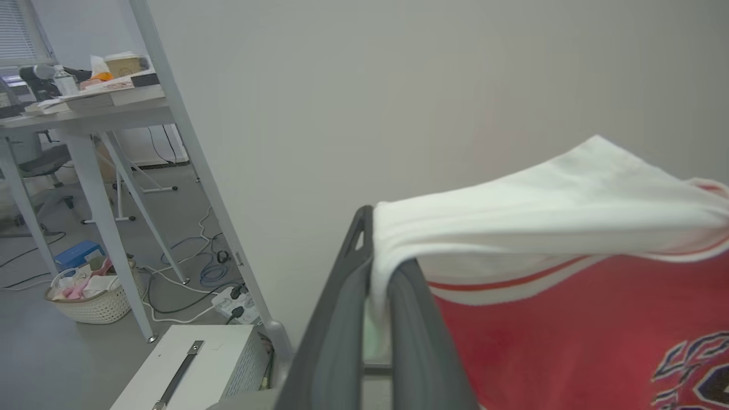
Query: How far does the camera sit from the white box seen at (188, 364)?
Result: Approximately 67.3 cm.
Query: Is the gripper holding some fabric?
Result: Yes, the gripper is pinching a piece of white and red fabric.
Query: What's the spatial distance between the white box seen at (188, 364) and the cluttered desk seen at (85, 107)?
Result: Best guess: 63.1 cm.
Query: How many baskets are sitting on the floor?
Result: One basket
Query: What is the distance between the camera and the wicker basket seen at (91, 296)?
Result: Maybe 95.3 cm.
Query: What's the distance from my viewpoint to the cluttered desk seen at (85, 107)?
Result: Somewhere near 54.2 cm.
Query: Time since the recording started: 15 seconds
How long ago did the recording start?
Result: 15 seconds
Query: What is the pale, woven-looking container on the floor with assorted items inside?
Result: It is a basket.
